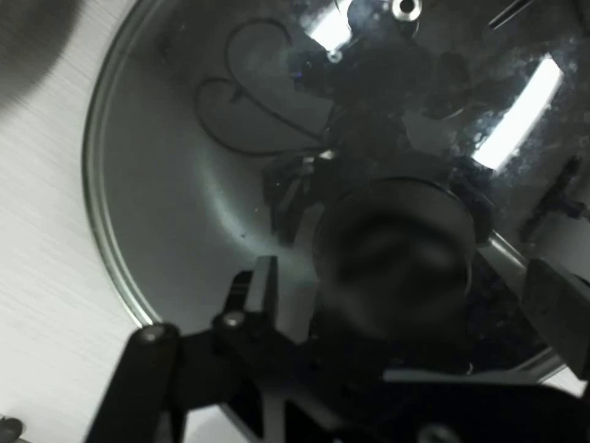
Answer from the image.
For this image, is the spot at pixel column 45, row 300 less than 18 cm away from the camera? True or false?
false
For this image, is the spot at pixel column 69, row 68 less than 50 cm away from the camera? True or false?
true
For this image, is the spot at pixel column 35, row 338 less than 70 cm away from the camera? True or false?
true
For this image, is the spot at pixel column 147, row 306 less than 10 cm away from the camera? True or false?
false
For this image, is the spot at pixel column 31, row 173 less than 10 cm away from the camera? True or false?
false
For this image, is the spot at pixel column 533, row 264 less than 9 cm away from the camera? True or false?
false
